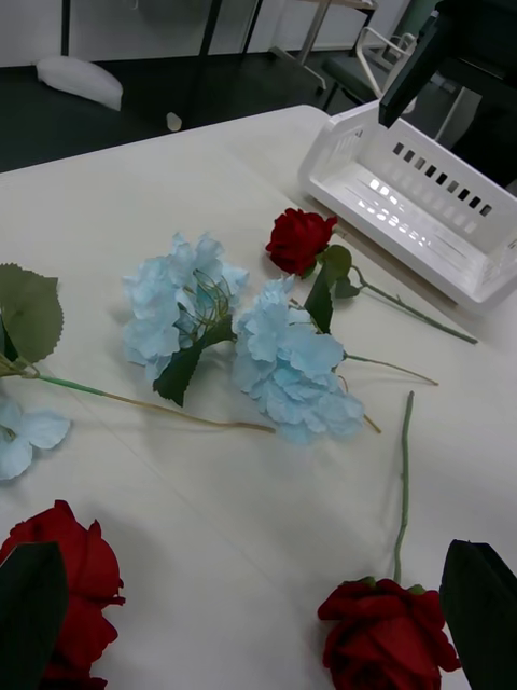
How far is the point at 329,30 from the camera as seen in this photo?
3.332 metres

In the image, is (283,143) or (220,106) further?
(220,106)

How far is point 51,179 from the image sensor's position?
1.614 ft

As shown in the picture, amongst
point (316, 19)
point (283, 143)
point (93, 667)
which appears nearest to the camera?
point (93, 667)

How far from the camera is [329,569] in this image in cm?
33.9

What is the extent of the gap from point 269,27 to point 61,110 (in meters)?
1.912

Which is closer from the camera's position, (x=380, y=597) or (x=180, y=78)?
(x=380, y=597)

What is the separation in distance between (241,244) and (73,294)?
0.231m

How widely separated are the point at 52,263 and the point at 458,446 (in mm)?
480

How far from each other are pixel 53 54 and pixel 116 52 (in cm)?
35.0

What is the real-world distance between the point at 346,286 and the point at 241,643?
1.356ft

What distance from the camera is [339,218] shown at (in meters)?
0.688

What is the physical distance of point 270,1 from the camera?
9.219 ft

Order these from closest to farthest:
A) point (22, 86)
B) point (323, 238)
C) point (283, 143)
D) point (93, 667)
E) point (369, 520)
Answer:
point (93, 667), point (369, 520), point (323, 238), point (283, 143), point (22, 86)

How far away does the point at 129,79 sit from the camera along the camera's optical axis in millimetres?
2230

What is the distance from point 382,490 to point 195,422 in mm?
192

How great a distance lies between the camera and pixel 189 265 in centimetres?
38.2

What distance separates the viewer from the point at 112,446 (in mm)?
333

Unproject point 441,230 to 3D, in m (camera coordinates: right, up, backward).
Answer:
(0.348, 0.218, -0.793)

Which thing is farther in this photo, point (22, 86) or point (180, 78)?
point (180, 78)

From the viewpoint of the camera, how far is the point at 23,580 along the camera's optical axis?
3.33 inches

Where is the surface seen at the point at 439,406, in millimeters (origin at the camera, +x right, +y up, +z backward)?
(221, -74, -506)

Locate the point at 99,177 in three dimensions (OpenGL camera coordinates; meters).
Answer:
(-0.197, 0.211, -0.527)
